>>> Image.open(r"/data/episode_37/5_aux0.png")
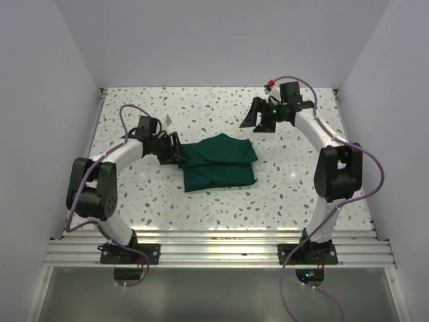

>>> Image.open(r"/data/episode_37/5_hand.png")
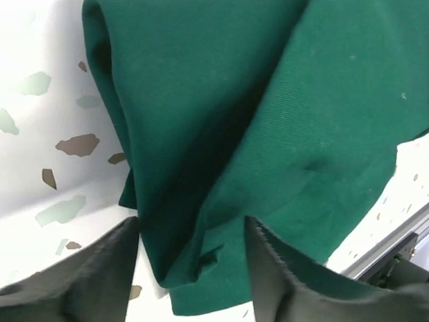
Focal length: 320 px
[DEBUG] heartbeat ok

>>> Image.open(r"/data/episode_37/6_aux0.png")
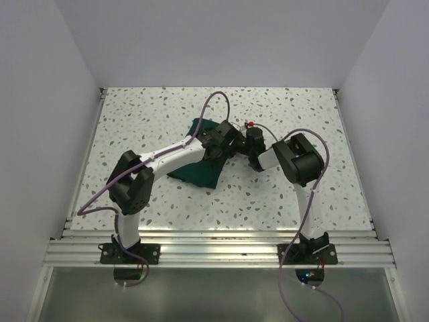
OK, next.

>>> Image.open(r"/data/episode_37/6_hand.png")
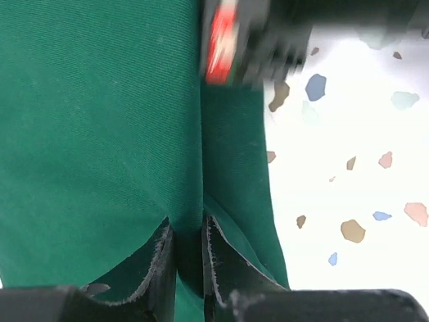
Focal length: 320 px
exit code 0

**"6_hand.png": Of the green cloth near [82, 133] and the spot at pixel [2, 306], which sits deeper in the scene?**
the green cloth near [82, 133]

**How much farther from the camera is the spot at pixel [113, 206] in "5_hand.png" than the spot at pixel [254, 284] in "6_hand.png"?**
11.0 centimeters

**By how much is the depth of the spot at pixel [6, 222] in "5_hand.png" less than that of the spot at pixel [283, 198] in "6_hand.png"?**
6.1 centimeters

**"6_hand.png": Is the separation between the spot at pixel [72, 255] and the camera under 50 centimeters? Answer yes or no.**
yes

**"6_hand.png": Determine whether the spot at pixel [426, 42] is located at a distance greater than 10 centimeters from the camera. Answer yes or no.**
yes

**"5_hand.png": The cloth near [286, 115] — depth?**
approximately 14.0 centimeters

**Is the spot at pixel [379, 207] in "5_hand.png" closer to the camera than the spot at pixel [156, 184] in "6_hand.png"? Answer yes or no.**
no

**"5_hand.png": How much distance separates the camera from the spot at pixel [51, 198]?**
approximately 16.1 centimeters

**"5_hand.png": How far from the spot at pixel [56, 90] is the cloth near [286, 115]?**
approximately 10.6 centimeters

